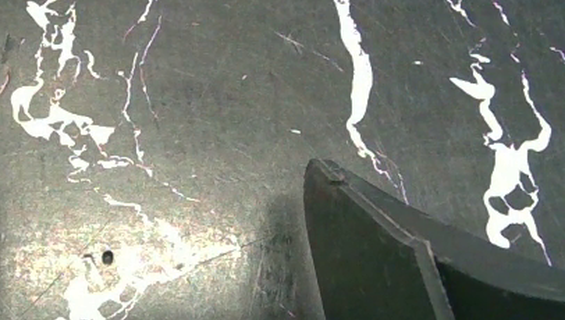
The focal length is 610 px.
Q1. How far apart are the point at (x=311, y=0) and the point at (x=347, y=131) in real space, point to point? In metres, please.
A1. 0.044 m

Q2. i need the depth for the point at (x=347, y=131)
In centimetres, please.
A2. 18.6 cm

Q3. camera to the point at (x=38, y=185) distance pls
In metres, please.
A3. 0.159 m

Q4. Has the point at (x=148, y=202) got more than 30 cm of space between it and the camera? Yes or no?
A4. no

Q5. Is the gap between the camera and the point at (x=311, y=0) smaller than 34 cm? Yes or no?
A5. yes

